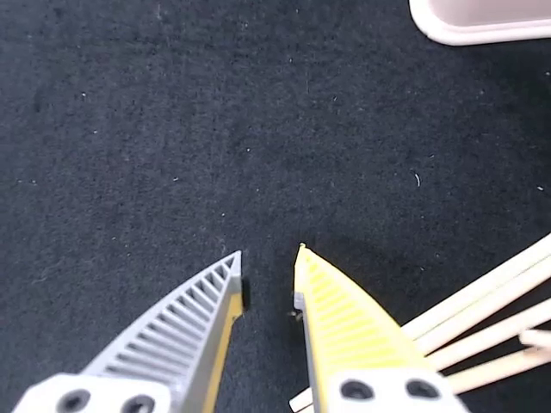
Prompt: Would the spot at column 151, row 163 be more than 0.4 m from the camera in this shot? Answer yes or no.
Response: No.

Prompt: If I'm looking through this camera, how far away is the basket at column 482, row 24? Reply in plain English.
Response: The basket at column 482, row 24 sits 0.152 m from the camera.

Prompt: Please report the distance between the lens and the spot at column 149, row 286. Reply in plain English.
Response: The depth of the spot at column 149, row 286 is 0.150 m.

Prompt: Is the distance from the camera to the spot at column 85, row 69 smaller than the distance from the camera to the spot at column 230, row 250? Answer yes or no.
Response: No.

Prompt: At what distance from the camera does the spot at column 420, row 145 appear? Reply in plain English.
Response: The camera's distance to the spot at column 420, row 145 comes out to 0.150 m.

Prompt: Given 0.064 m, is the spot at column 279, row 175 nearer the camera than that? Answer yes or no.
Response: No.

